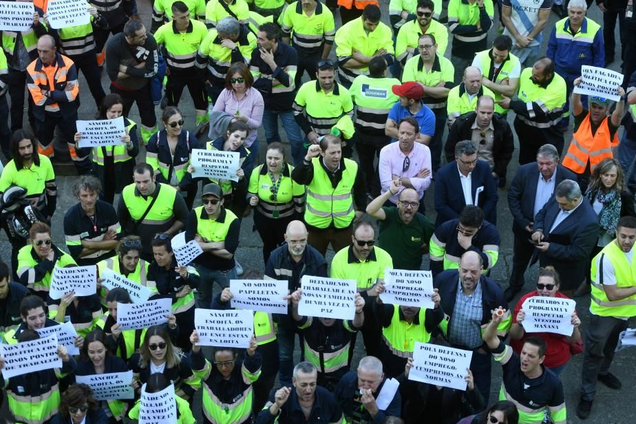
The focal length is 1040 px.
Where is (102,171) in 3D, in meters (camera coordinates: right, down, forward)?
(-2.54, -0.48, 12.33)

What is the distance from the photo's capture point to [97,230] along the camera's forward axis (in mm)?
10908

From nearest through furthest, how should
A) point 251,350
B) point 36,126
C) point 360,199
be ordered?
point 251,350
point 360,199
point 36,126

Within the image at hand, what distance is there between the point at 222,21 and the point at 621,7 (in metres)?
5.98

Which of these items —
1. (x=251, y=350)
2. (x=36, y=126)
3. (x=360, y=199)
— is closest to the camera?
(x=251, y=350)

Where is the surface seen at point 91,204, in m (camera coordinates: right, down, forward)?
(-2.34, -0.08, 10.78)

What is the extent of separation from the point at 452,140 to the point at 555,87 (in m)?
1.38

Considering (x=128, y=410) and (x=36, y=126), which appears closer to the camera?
(x=128, y=410)

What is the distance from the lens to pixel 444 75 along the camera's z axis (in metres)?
12.6

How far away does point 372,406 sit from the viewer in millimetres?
8796

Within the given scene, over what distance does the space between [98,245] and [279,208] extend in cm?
195

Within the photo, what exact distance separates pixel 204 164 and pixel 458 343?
11.4 ft

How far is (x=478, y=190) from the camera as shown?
35.7ft

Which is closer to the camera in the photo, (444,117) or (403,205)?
(403,205)

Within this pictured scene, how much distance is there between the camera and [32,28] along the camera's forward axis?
13.4m

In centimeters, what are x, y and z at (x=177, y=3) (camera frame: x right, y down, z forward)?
(-175, -258, 1297)

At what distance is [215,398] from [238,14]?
6261 millimetres

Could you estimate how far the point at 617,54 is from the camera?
15739 millimetres

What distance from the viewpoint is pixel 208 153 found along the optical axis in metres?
11.2

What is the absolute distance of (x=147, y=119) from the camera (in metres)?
13.5

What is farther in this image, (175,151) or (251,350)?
(175,151)

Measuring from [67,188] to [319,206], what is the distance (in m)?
4.20

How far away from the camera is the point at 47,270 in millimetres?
10190
